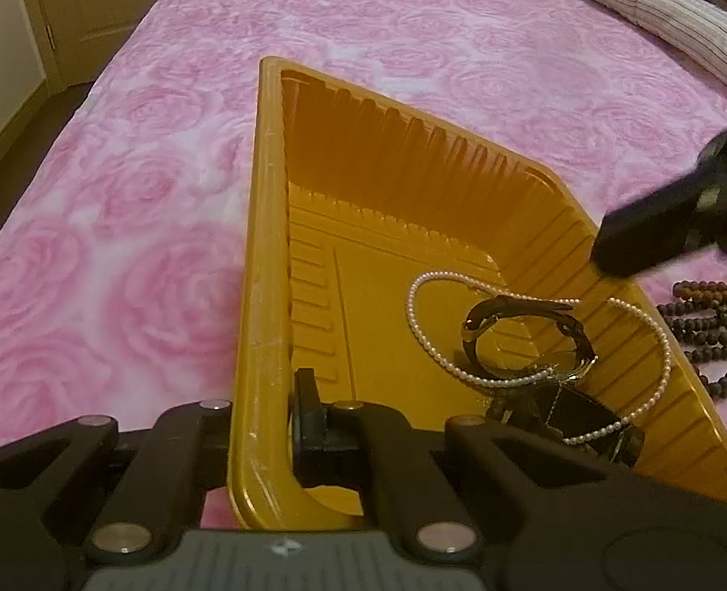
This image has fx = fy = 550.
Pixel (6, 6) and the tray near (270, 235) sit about 2138 mm from each other.
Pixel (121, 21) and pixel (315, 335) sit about 2155 mm from each other.
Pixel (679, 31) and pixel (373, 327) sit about 696 mm from each other.
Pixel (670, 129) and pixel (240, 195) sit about 442 mm from each other.
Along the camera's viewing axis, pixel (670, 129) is 500 mm out.
